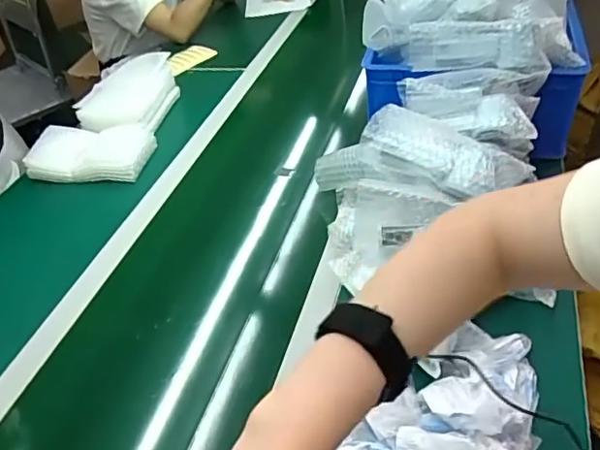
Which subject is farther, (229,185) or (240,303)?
(229,185)

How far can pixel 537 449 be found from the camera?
56.1cm

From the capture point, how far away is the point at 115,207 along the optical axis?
3.495ft

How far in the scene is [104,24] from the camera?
1.60m

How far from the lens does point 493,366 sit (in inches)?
24.36

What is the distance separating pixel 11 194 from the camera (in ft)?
3.39

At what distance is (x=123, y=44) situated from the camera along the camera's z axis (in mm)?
1670

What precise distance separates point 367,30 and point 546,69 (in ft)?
0.91

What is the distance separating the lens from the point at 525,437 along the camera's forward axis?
55.8cm

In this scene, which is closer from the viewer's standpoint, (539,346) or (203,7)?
(539,346)

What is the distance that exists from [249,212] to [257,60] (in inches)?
21.30

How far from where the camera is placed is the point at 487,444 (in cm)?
52.2

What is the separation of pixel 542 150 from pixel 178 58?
90.9 cm

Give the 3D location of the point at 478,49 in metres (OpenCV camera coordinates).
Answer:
(0.263, -0.258, 0.813)

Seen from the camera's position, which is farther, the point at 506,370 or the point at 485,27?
the point at 485,27

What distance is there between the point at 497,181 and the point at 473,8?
0.32m

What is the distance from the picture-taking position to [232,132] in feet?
5.07

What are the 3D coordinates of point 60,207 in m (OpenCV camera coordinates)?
(-0.457, -0.034, 1.054)

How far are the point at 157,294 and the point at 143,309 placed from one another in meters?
0.07

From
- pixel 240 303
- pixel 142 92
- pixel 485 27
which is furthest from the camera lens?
pixel 240 303

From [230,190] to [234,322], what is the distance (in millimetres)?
453

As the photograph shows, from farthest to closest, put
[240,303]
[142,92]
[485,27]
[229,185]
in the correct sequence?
1. [229,185]
2. [240,303]
3. [142,92]
4. [485,27]

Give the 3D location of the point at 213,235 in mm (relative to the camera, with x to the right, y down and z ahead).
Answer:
(-260, 31, 1662)
